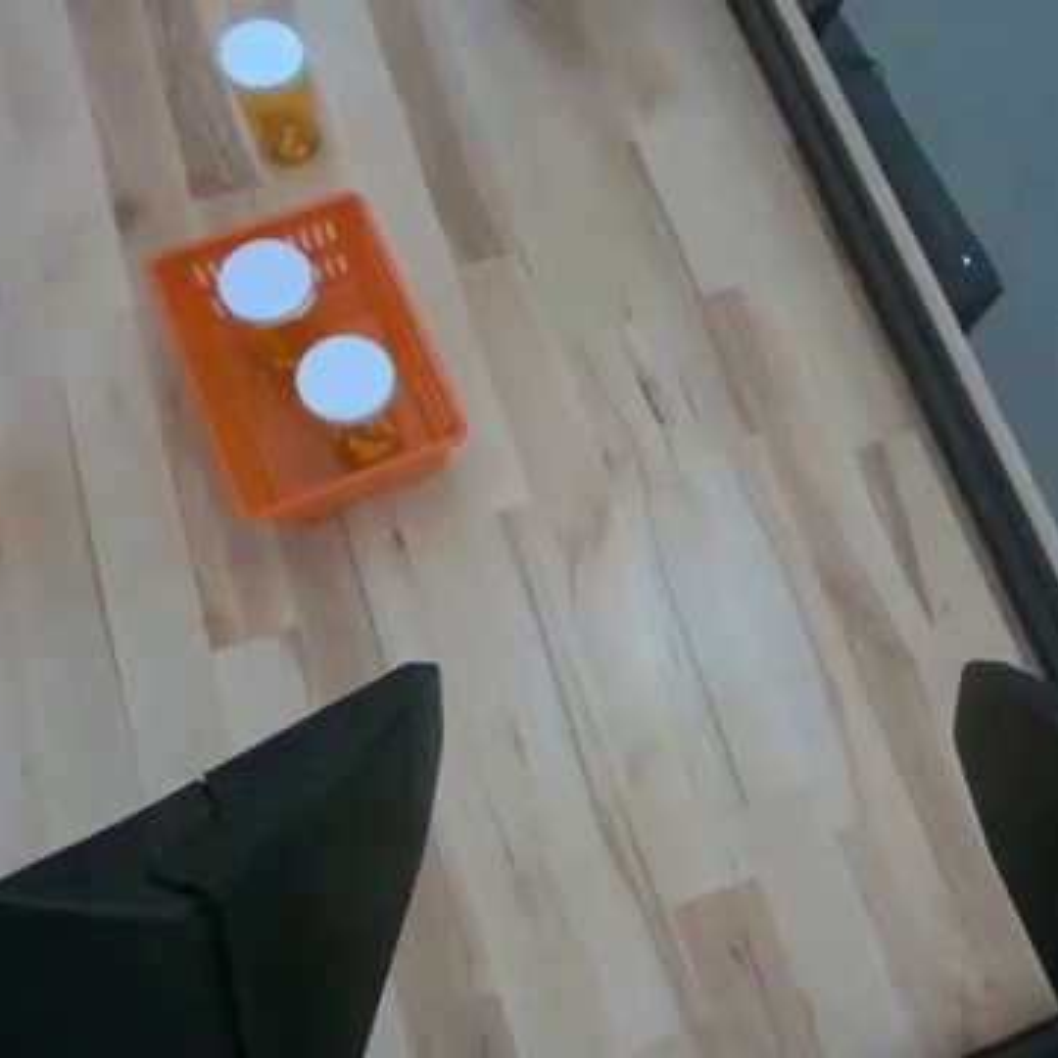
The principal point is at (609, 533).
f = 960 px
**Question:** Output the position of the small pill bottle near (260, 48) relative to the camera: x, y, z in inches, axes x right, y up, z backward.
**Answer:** (-7.3, 10.1, -19.8)

